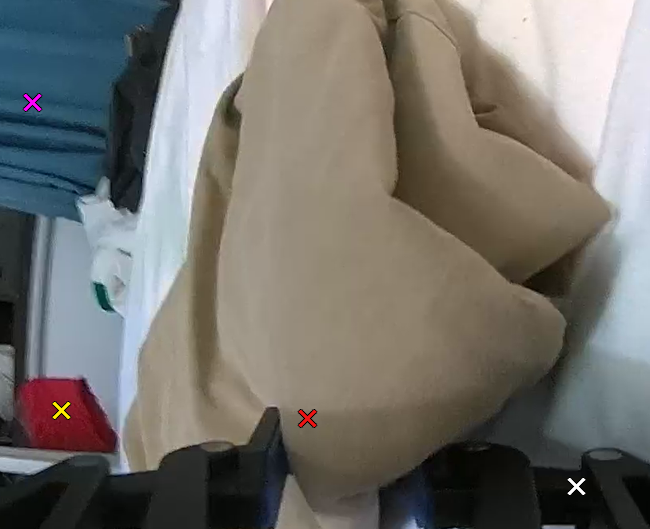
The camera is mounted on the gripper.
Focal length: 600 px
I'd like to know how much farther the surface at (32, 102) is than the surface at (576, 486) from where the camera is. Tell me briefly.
Close to 114.1cm.
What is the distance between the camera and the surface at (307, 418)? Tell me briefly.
The depth is 10.5cm.
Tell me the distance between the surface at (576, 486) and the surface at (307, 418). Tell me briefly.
My estimate is 4.9cm.
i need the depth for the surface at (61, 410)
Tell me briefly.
Depth: 121.1cm.
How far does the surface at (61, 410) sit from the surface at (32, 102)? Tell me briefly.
~70.5cm
